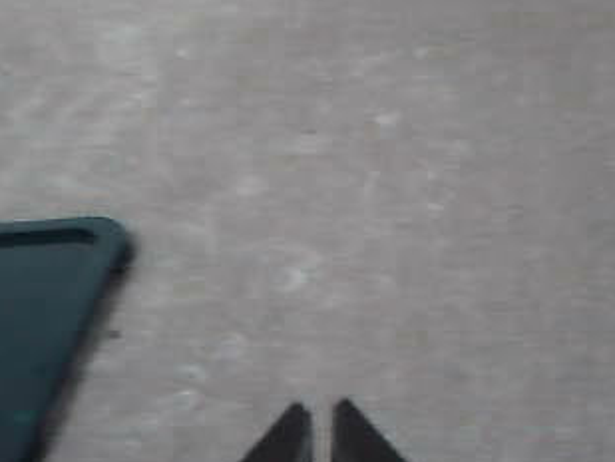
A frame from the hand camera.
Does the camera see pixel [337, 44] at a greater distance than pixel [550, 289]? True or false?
True
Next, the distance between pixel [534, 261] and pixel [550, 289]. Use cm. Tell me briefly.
distance from pixel [534, 261] to pixel [550, 289] is roughly 1.8 centimeters
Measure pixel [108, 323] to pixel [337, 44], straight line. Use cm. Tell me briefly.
distance from pixel [108, 323] to pixel [337, 44] is roughly 26.8 centimeters
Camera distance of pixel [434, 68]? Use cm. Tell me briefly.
The camera is separated from pixel [434, 68] by 49.9 centimeters.
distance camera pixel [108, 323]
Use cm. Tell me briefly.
Relative to the camera, pixel [108, 323] sits at a depth of 34.7 centimeters.
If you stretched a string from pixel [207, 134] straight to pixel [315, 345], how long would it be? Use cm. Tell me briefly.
A straight line from pixel [207, 134] to pixel [315, 345] would be 18.5 centimeters long.
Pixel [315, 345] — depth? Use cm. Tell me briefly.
Relative to the camera, pixel [315, 345] sits at a depth of 32.1 centimeters.
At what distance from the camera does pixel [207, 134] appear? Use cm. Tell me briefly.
The camera is separated from pixel [207, 134] by 47.1 centimeters.
